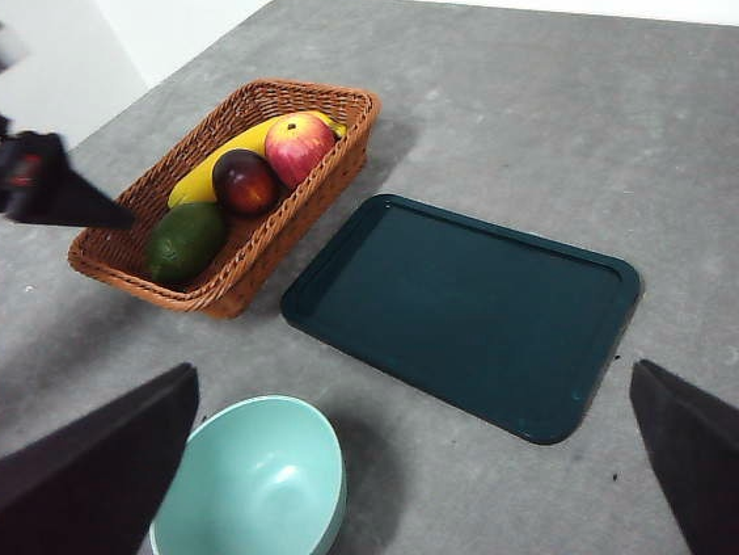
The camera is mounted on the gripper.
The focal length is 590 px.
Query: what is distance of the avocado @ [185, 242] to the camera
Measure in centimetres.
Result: 52 centimetres
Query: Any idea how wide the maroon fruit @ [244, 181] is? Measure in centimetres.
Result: 6 centimetres
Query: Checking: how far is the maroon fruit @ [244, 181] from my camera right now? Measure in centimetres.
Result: 56 centimetres
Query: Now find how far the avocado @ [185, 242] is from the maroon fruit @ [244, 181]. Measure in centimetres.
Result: 8 centimetres
